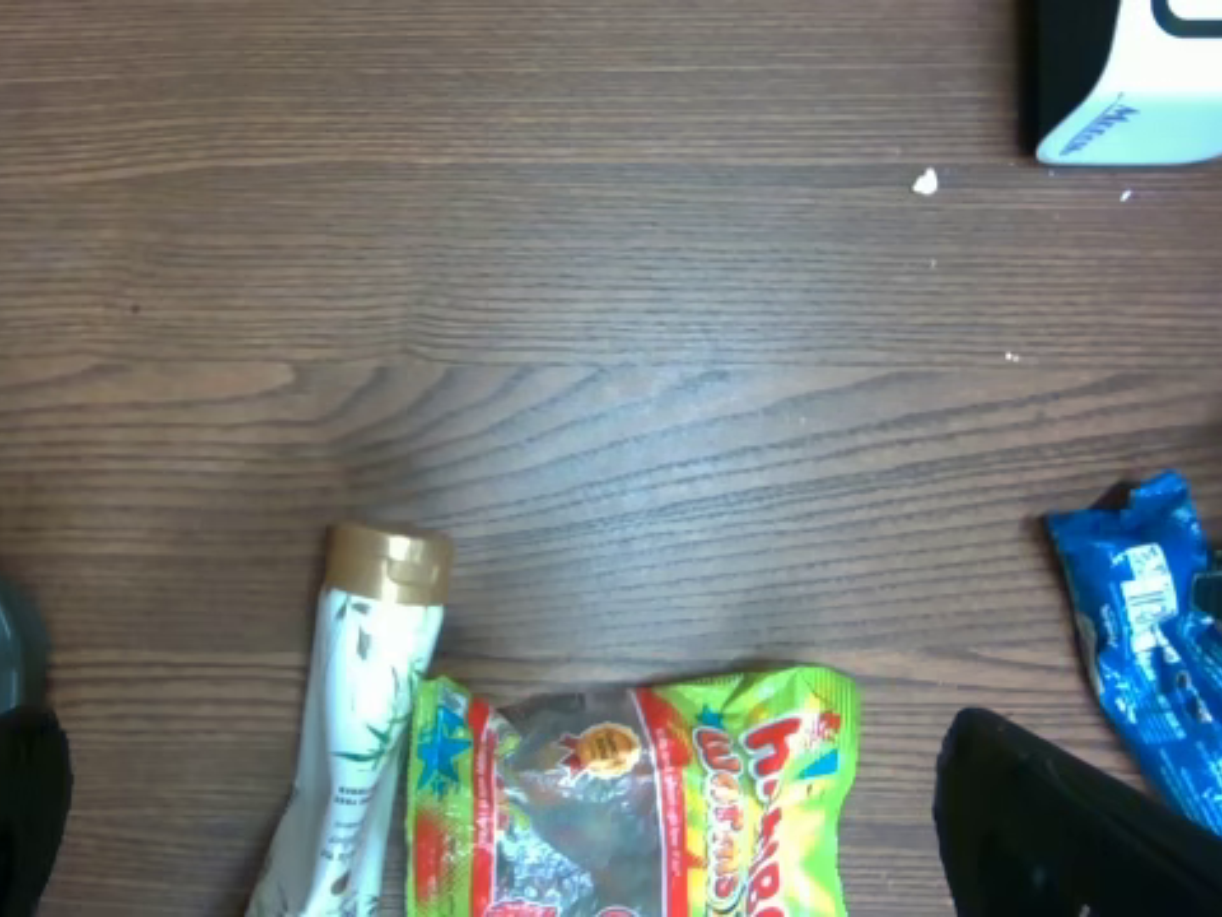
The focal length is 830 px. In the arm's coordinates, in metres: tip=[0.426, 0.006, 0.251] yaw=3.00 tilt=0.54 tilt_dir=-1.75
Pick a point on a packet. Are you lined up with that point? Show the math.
Packet: at (627, 801)
Spot straight below the gripper: (476, 590)
Error right in the picture ≈ 0.057 m
Error up in the picture ≈ -0.074 m
Picture right, in the arm's axes = (cos(yaw), sin(yaw)) = (cos(3.00), sin(3.00)) = (-0.990, 0.141)
Picture up, in the arm's axes = (-sin(yaw), cos(yaw)) = (-0.141, -0.990)
Move = error right · picture right + error up · picture up = 0.057 · (-0.990, 0.141) + (-0.074) · (-0.141, -0.990) = (-0.046, 0.081) m
Goal = tip + move = (0.426, 0.006) + (-0.046, 0.081) = (0.380, 0.087) m
Distance to move = √((-0.046)² + 0.081²) = 0.093 m
Lined up (within 0.02 m)? 0.093 ≥ 0.02, so no
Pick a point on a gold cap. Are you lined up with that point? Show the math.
Gold cap: at (390, 561)
Spot straight below the gripper: (476, 590)
Error right in the picture ≈ -0.031 m
Error up in the picture ≈ 0.014 m
Picture right, in the arm's axes = (cos(yaw), sin(yaw)) = (cos(3.00), sin(3.00)) = (-0.990, 0.141)
Picture up, in the arm's axes = (-sin(yaw), cos(yaw)) = (-0.141, -0.990)
Move = error right · picture right + error up · picture up = -0.031 · (-0.990, 0.141) + 0.014 · (-0.141, -0.990) = (0.029, -0.018) m
Goal = tip + move = (0.426, 0.006) + (0.029, -0.018) = (0.455, -0.012) m
Distance to move = √(0.029² + (-0.018)²) = 0.034 m
Lined up (within 0.02 m)? 0.034 ≥ 0.02, so no
